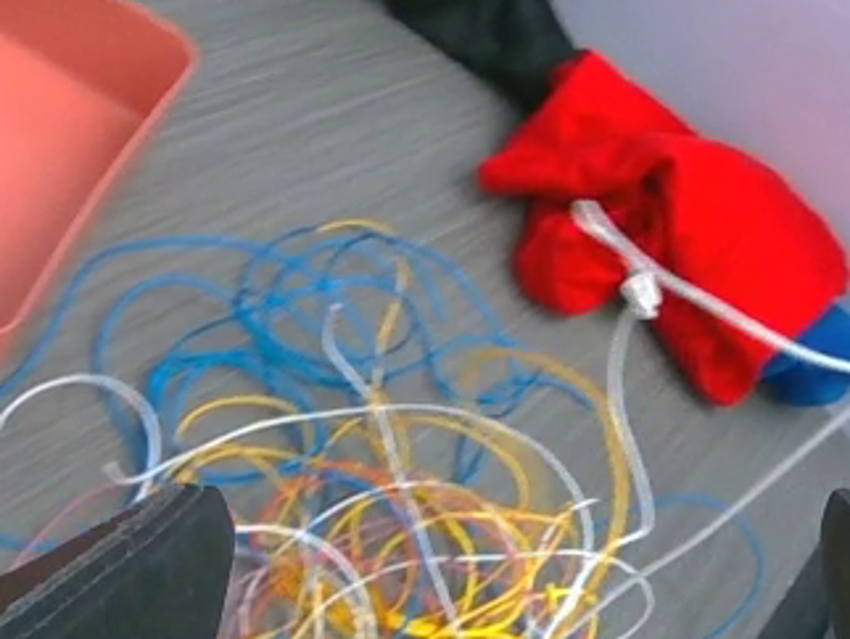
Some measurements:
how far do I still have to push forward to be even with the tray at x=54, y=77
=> 13.0 inches
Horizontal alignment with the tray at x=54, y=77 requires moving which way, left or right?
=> left
